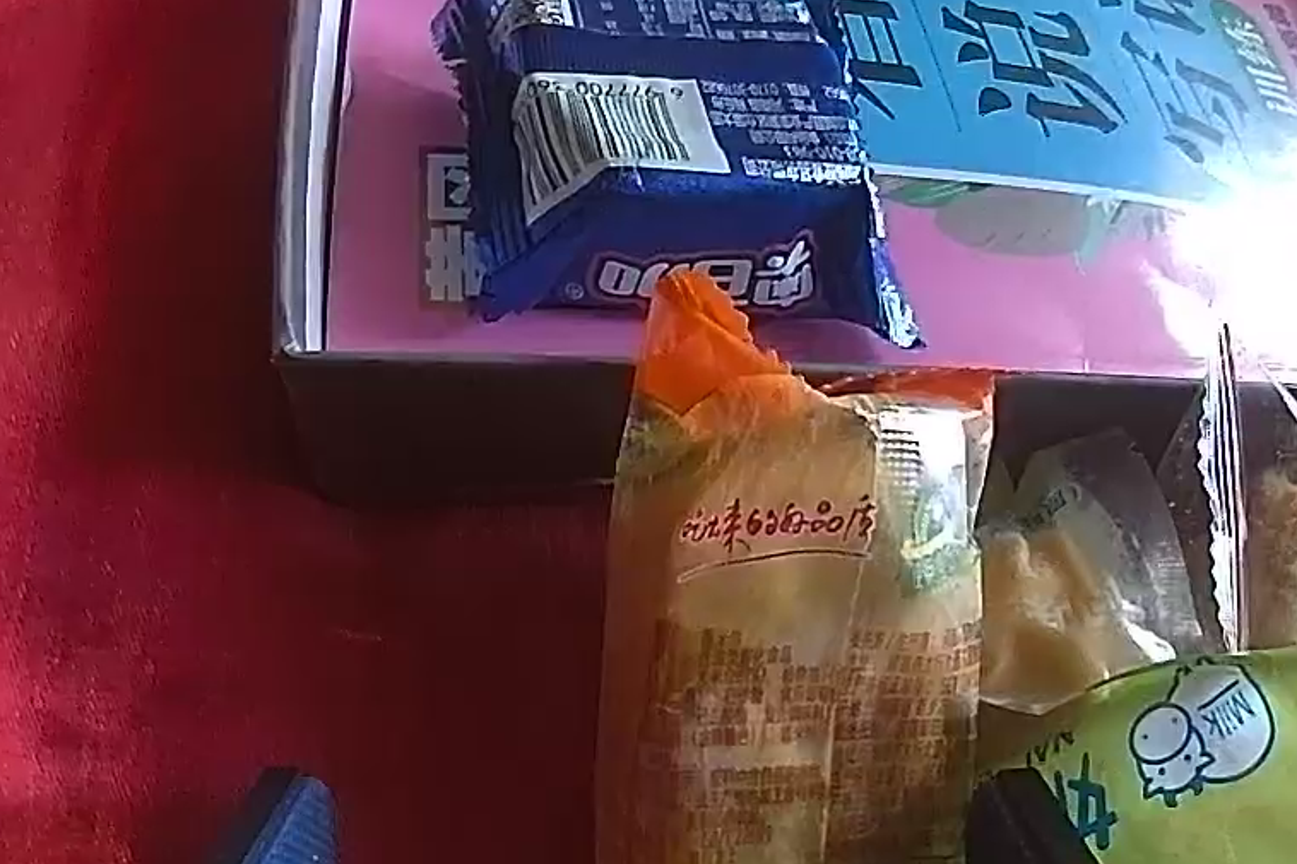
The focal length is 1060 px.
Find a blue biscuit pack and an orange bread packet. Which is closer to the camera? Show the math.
Blue biscuit pack: pixel (683, 158), depth ~ 14.1 cm
Orange bread packet: pixel (784, 758), depth ~ 11.2 cm
Comparison: 11.2 < 14.1
Closer: orange bread packet
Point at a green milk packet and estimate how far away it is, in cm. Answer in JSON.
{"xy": [1249, 806], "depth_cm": 9.9}
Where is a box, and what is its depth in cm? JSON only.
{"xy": [444, 432], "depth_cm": 13.0}
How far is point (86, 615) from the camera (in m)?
0.126
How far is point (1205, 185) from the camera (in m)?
0.206
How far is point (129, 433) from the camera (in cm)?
13.5
